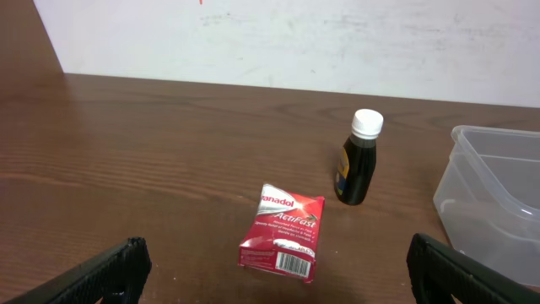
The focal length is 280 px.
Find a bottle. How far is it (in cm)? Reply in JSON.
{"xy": [359, 151], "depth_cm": 28.5}
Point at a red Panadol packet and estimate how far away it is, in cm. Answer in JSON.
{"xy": [278, 246], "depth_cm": 24.1}
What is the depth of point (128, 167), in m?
0.372
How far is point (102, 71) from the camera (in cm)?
61.1
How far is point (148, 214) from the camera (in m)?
0.309
